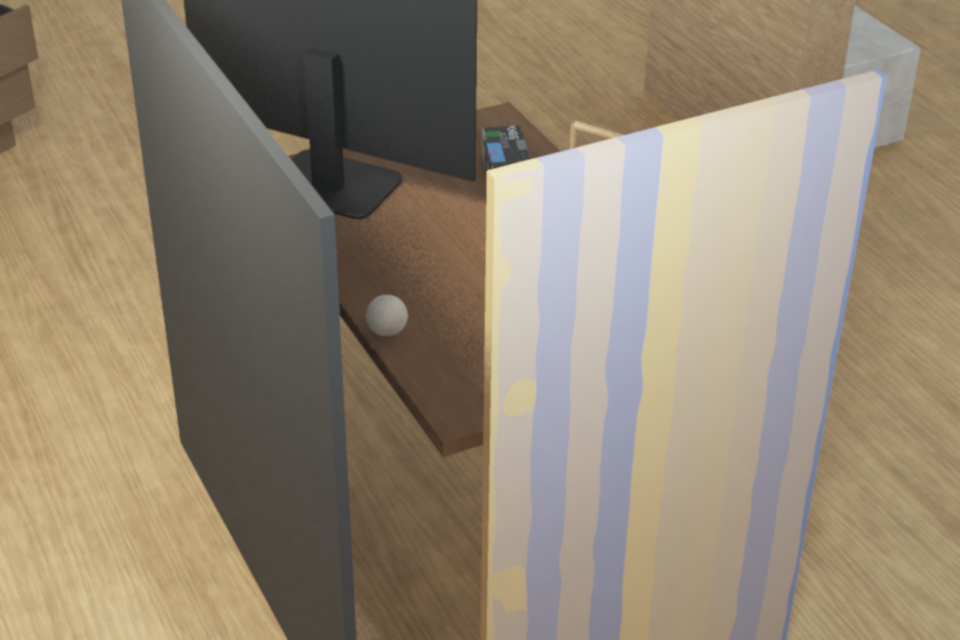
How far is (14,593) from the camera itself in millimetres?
3033

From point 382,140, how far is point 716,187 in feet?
2.935

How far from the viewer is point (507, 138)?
119.31 inches

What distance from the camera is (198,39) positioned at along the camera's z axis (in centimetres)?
295.3

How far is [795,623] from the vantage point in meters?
2.992

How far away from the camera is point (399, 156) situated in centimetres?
290.0

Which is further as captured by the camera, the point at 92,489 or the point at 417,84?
the point at 92,489

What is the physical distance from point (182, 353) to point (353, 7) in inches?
30.41

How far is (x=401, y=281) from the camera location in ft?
9.087

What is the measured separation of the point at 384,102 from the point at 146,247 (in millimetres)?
1289

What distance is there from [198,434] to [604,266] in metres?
1.291

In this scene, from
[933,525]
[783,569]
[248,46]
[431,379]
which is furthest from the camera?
[933,525]

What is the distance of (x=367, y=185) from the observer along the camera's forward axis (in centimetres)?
299.4

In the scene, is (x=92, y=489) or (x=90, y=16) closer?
(x=92, y=489)

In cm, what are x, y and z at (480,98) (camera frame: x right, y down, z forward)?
(0.1, -61.8, 455.1)

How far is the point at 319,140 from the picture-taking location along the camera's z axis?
9.595 ft

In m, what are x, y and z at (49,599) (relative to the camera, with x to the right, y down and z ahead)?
(-0.798, 0.518, 3.022)
